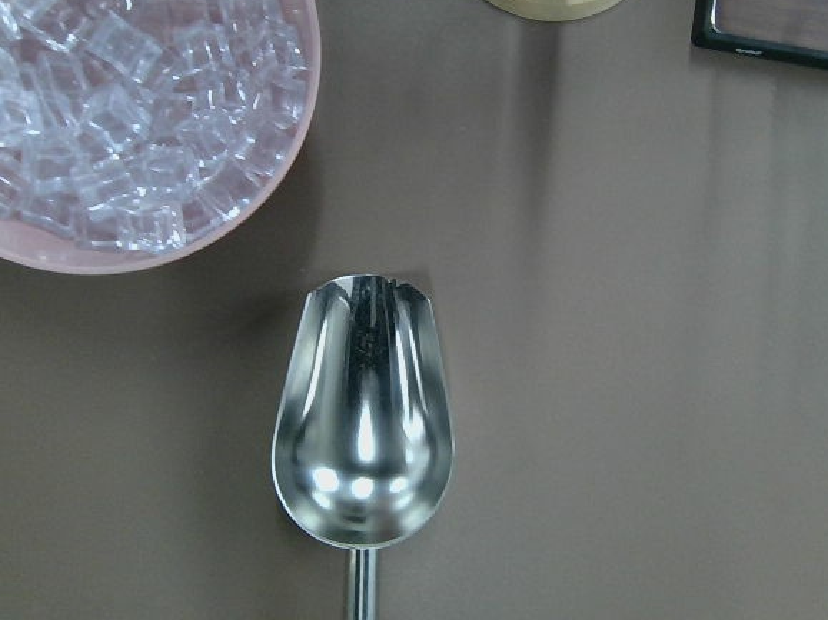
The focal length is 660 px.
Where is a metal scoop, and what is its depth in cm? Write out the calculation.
Pixel: (363, 447)
Opposite edges: (276, 428), (451, 467)
Span in the image = sqrt((451 - 276)^2 + (467 - 428)^2) = 179 px
Physical span ≈ 9.7 cm
Distance = focal length * physical span / span in the image = 660 * 9.7 / 179 = 35.8 cm
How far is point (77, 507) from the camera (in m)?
0.38
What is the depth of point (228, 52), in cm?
33.7
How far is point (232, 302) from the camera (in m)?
0.39
